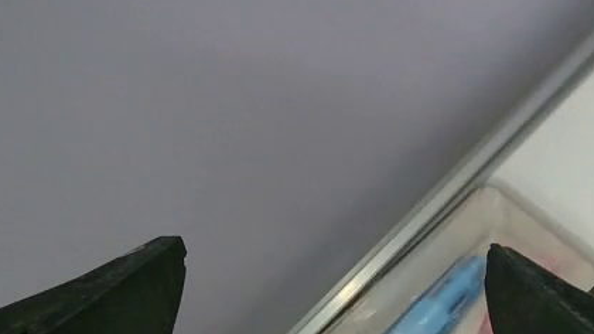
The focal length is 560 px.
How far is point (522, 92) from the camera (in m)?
0.423
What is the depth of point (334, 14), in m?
0.263
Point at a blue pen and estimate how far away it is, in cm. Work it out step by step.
Location: (417, 333)
Edges: (416, 299), (451, 332)
Apparent size = sqrt((451 - 416)**2 + (332 - 299)**2) = 48 px
True size ~ 2.7 cm
Depth = focal length * true size / apparent size = 560 * 2.7 / 48 = 31.5 cm
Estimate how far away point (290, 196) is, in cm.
31.5
